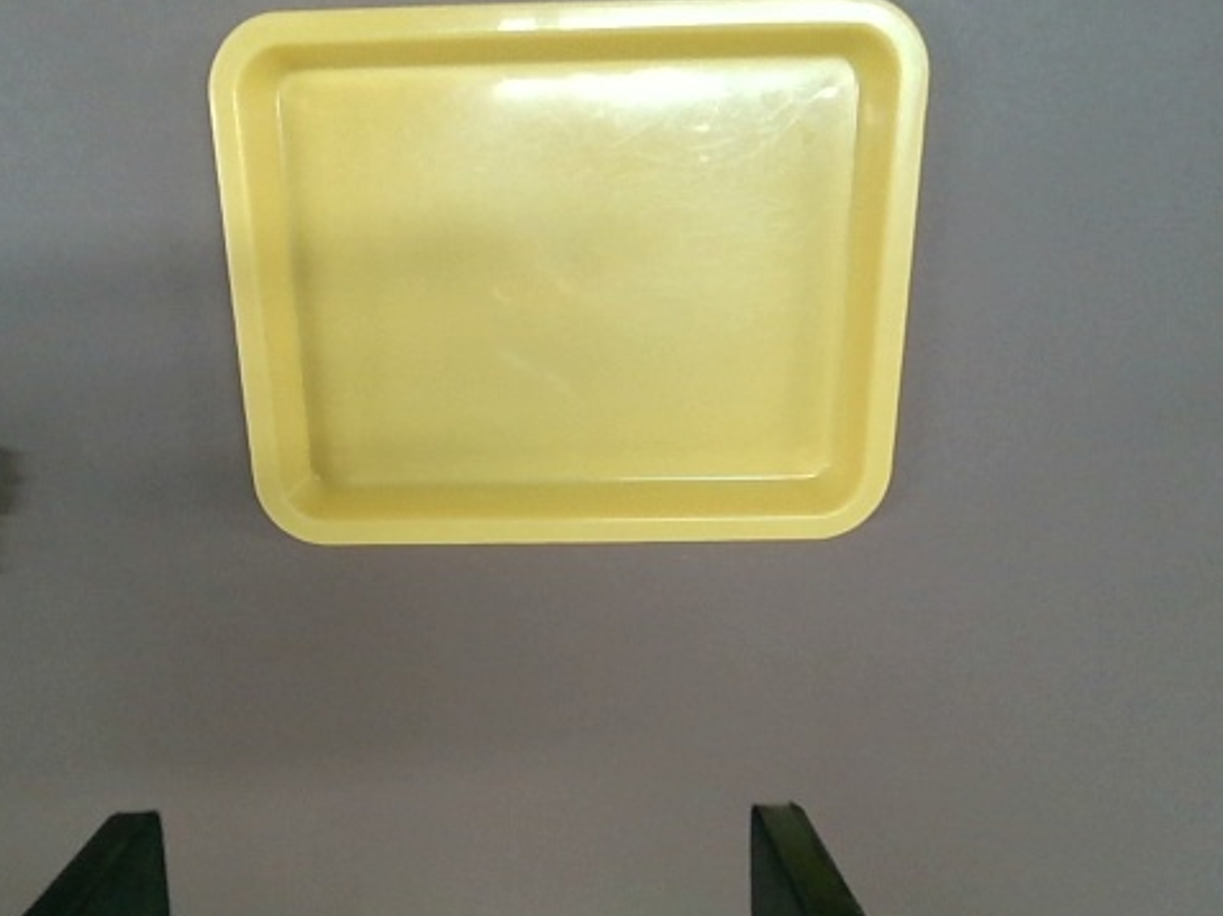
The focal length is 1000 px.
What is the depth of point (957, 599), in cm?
55.6
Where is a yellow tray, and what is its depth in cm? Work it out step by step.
Location: (573, 255)
Edge pixels: (231, 282), (908, 264)
Size in pixels = √((908 − 231)² + (282 − 264)²) = 677 px
Real size ≈ 32.8 cm
Distance = focal length × real size / size in pixels = 1000 × 32.8 / 677 = 48.4 cm
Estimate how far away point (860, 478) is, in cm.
51.3
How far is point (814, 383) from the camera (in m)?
0.522
